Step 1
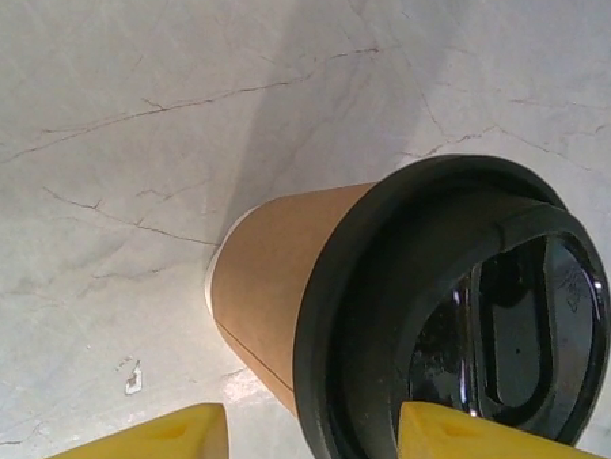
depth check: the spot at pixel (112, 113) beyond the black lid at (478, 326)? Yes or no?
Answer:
Yes
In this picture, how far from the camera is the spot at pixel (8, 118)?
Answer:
The camera's distance to the spot at pixel (8, 118) comes out to 15.5 cm.
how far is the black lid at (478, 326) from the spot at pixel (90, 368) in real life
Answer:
Taking depth into account, the spot at pixel (90, 368) and the black lid at (478, 326) are 12.7 cm apart.
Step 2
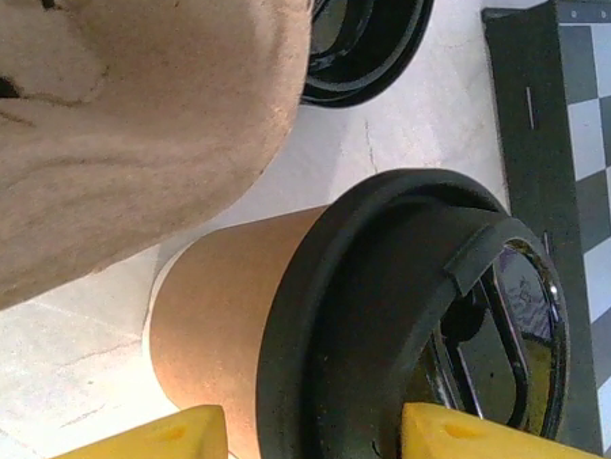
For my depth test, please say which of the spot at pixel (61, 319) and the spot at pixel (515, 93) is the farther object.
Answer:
Looking at the spot at pixel (61, 319) and the spot at pixel (515, 93), the one further back is the spot at pixel (515, 93).
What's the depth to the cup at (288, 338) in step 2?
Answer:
Along the camera's viewing axis, the cup at (288, 338) in step 2 is 8.9 cm out.
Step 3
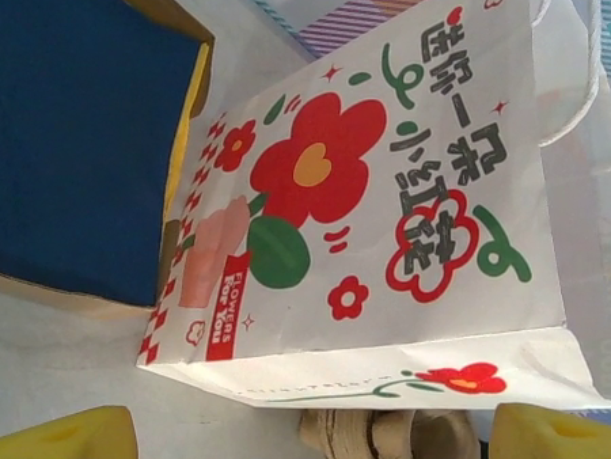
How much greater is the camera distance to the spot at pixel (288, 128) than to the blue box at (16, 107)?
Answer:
The front-to-back separation from the blue box at (16, 107) back to the spot at pixel (288, 128) is 5.0 cm.
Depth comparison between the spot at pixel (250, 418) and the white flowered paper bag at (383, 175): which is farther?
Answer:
Of the spot at pixel (250, 418) and the white flowered paper bag at (383, 175), the camera is farther from the spot at pixel (250, 418).
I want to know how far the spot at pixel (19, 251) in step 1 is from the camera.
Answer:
Relative to the camera, the spot at pixel (19, 251) in step 1 sits at a depth of 15.9 cm.
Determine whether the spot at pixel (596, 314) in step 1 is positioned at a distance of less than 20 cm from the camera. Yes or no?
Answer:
Yes
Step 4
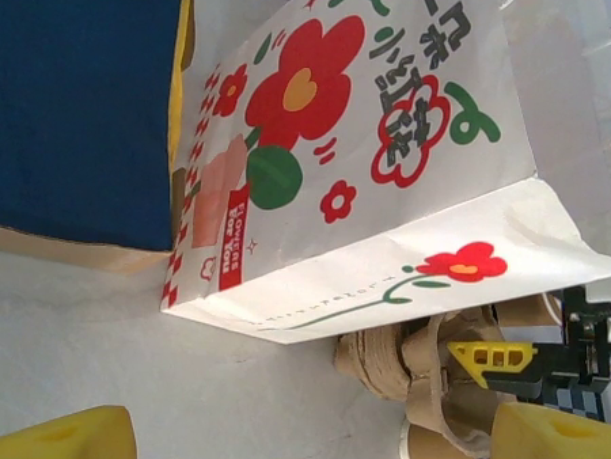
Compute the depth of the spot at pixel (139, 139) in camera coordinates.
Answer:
The spot at pixel (139, 139) appears at a camera distance of 34.2 cm.
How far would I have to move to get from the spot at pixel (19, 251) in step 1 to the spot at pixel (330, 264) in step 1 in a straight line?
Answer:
Measured in 3D, the distance from the spot at pixel (19, 251) in step 1 to the spot at pixel (330, 264) in step 1 is 10.5 cm.
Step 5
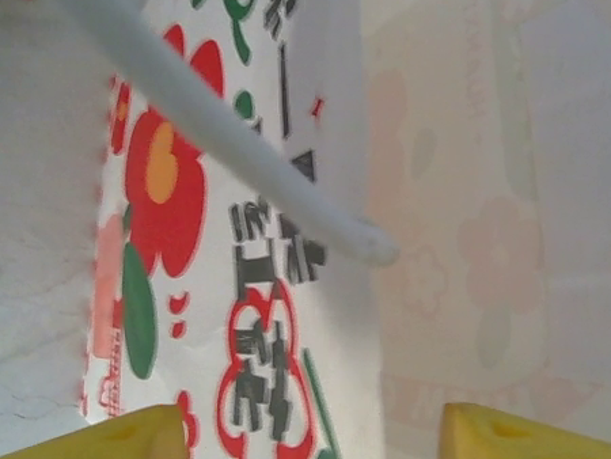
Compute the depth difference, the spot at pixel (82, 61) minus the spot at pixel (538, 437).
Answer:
How much farther the spot at pixel (82, 61) is than the spot at pixel (538, 437) from the camera: 24.5 cm.
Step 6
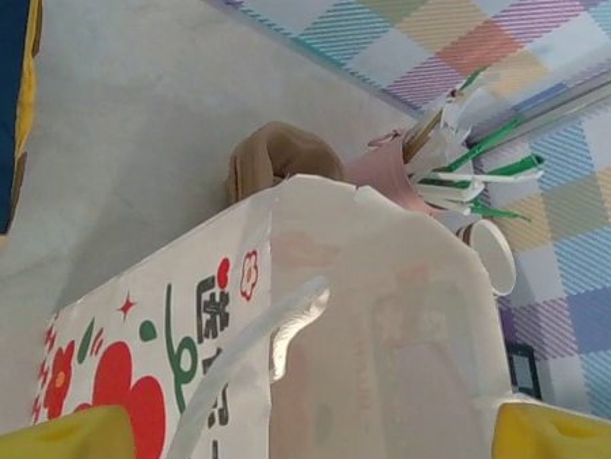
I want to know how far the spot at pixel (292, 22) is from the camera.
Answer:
The z-distance from the camera to the spot at pixel (292, 22) is 66.0 cm.
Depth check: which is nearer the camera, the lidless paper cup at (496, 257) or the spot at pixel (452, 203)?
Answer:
For the lidless paper cup at (496, 257) versus the spot at pixel (452, 203), closer to the camera is the spot at pixel (452, 203).
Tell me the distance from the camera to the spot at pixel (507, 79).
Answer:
The distance between the lens and the spot at pixel (507, 79) is 80.5 cm.
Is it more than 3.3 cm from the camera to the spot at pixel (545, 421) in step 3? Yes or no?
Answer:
Yes
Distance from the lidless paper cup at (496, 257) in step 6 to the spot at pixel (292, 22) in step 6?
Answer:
The distance from the spot at pixel (292, 22) in step 6 to the lidless paper cup at (496, 257) in step 6 is 37.5 cm.
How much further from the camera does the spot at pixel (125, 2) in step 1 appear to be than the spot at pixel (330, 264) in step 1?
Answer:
The depth gap between the spot at pixel (330, 264) in step 1 and the farther spot at pixel (125, 2) in step 1 is 6.4 cm.
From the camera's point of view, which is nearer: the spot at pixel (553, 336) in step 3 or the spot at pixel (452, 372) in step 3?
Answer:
Of the spot at pixel (553, 336) in step 3 and the spot at pixel (452, 372) in step 3, the one in front from the camera's view is the spot at pixel (553, 336) in step 3.
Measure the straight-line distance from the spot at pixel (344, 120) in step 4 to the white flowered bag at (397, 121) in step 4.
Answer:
From the spot at pixel (344, 120) in step 4 to the white flowered bag at (397, 121) in step 4 it is 3.9 cm.
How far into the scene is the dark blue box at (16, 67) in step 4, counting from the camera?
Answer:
From where the picture was taken, the dark blue box at (16, 67) in step 4 is about 30.2 cm away.
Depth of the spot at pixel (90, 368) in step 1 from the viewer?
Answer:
Looking through the camera, the spot at pixel (90, 368) in step 1 is about 17.3 cm away.
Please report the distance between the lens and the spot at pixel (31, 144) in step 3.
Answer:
The spot at pixel (31, 144) in step 3 is at a depth of 28.8 cm.
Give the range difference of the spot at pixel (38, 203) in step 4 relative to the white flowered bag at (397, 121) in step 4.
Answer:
Taking the white flowered bag at (397, 121) in step 4 as the reference, the spot at pixel (38, 203) in step 4 is farther away by 5.3 cm.
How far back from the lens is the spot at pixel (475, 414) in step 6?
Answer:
The picture puts the spot at pixel (475, 414) in step 6 at a depth of 23.7 cm.
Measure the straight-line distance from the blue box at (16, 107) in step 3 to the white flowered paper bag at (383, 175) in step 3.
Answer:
As the crow flies, the blue box at (16, 107) in step 3 to the white flowered paper bag at (383, 175) in step 3 is 19.9 cm.
